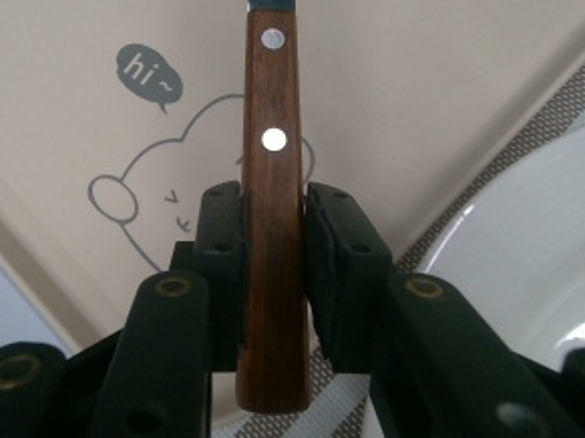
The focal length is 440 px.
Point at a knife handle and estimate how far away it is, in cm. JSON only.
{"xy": [272, 374], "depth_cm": 8.7}
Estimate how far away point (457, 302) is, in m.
0.067
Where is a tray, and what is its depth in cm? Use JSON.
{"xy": [49, 81], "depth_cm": 17.2}
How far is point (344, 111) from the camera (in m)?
0.159
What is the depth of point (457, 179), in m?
0.144
